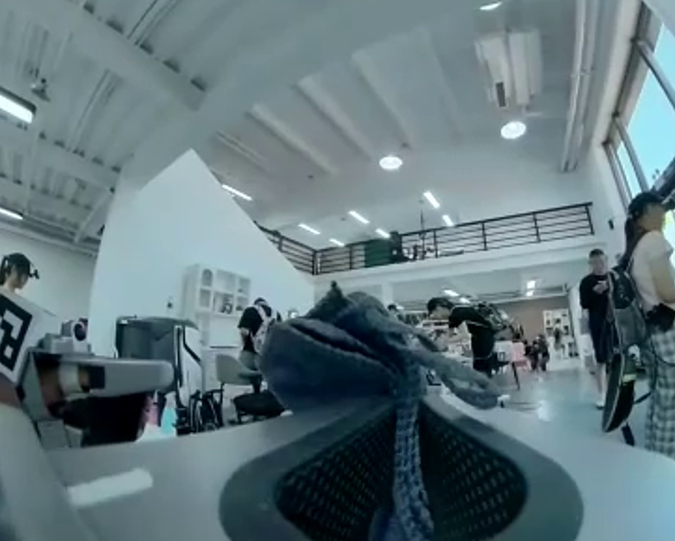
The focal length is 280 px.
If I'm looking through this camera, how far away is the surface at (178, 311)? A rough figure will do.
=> Roughly 3.76m.
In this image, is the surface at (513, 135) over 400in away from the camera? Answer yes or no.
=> No.
